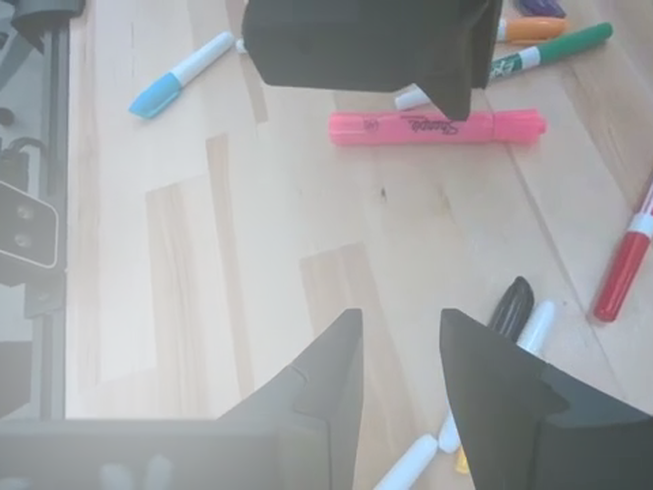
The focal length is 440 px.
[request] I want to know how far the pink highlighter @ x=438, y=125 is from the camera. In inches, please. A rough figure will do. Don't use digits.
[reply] ten inches
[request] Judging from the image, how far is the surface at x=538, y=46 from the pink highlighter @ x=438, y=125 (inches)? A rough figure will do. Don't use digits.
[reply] three inches
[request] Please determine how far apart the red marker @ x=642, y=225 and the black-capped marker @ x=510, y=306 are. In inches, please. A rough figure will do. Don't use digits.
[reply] three inches
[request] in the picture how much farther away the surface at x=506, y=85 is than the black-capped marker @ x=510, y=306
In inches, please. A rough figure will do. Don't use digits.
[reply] two inches
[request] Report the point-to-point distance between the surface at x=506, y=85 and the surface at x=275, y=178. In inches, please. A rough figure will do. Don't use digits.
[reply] six inches
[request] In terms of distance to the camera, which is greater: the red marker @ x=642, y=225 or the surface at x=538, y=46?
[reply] the surface at x=538, y=46
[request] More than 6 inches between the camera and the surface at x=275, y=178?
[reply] yep
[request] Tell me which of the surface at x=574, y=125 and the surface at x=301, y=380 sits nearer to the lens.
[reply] the surface at x=301, y=380
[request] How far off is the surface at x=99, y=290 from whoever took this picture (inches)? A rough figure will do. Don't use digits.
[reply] eleven inches
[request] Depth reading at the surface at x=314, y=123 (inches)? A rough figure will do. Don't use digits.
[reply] eleven inches
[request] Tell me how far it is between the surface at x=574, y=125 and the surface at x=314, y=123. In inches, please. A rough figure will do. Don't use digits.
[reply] six inches
